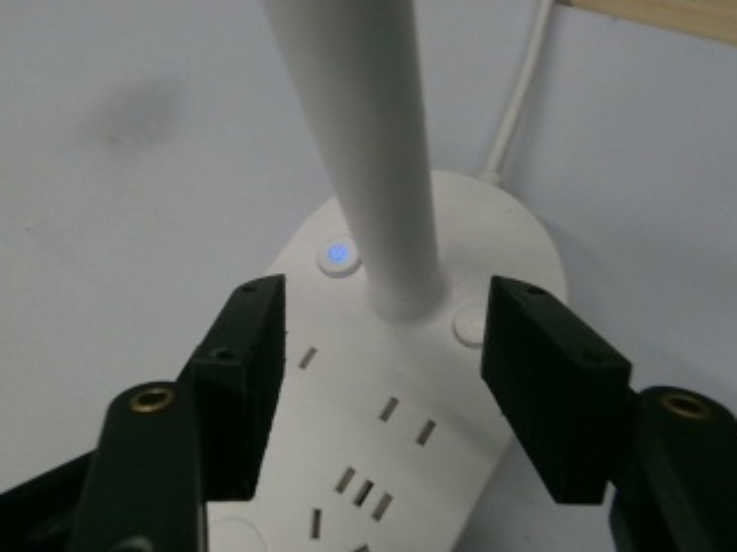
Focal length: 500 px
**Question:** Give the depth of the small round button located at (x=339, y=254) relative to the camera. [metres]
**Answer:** 0.174 metres

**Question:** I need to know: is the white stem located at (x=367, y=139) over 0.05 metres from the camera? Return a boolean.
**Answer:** true

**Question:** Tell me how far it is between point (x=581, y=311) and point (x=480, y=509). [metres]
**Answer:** 0.077 metres

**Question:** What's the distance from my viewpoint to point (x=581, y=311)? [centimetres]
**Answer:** 18.3 centimetres

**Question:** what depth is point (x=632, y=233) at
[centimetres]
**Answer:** 19.2 centimetres

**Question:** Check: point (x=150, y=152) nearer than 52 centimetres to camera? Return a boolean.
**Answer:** true

